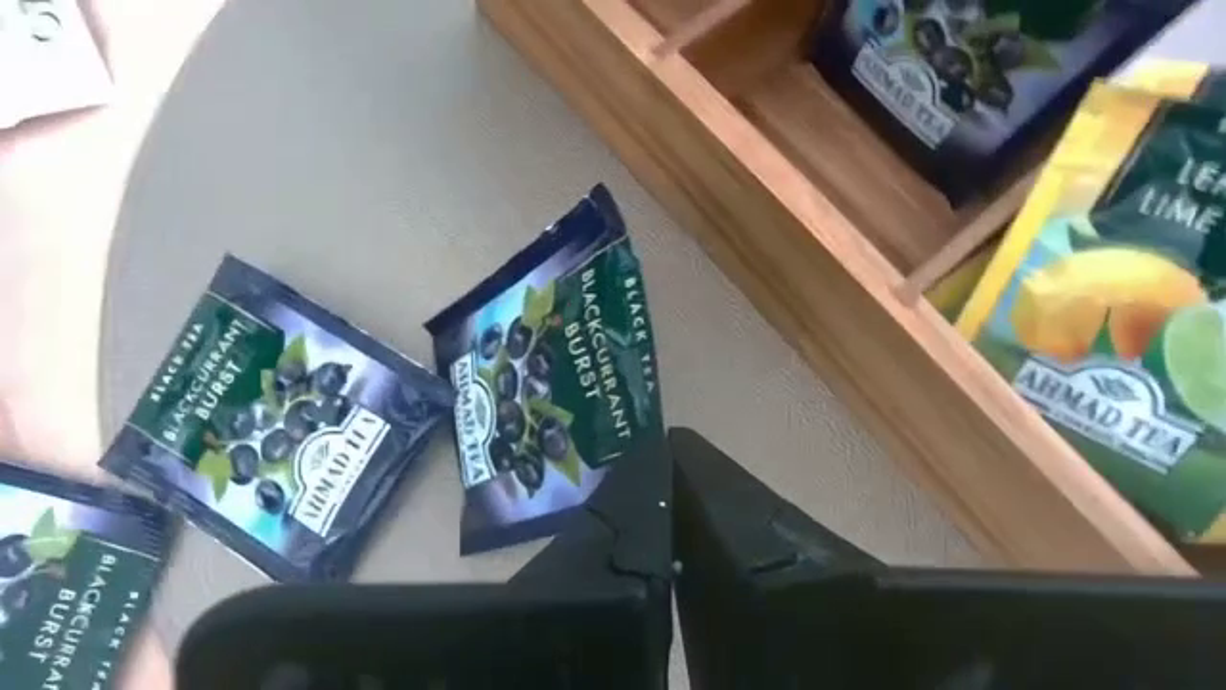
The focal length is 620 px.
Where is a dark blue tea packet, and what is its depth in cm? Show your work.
Pixel: (288, 414)
Endpoints: (215, 535), (344, 322)
Size in pixels = √((344 - 215)² + (535 - 322)²) = 249 px
Physical size ≈ 6.4 cm
Distance from the camera = focal length × physical size / size in pixels = 620 × 6.4 / 249 = 15.9 cm
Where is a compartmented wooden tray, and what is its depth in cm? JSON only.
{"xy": [824, 227], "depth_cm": 13.3}
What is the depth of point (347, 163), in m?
0.189
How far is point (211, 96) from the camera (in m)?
0.194
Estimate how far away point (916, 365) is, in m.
0.130
